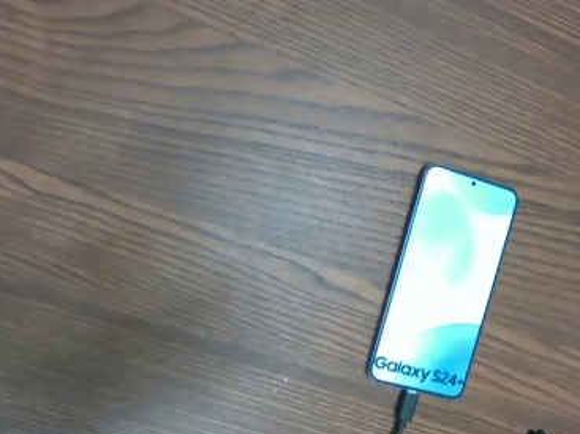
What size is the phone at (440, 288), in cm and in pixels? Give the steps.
True size ≈ 15.7 cm
Edge pixels: (412, 389), (473, 177)
Size in pixels = √((473 − 412)² + (389 − 177)²) = 221 px
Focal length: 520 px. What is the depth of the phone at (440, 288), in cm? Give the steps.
Distance = focal length × true size / size in pixels = 520 × 15.7 / 221 = 36.9 cm
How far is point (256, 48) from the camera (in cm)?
33.4
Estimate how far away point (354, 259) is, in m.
0.359
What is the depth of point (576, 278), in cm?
39.2
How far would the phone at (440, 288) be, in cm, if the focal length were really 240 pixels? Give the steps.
Distance = focal length × true size / size in pixels = 240 × 15.7 / 221 = 17.0 cm
